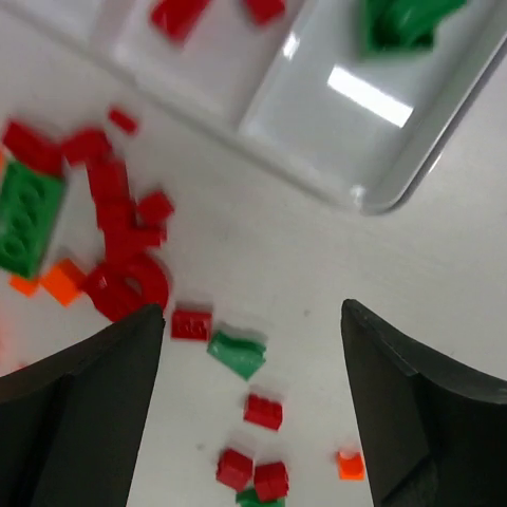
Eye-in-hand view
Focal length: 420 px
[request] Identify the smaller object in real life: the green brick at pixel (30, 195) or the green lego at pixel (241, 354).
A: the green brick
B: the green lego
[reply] B: the green lego
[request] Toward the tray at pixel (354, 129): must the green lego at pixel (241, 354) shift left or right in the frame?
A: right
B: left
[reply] A: right
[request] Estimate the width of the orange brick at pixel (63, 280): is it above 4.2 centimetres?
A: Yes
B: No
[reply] B: No
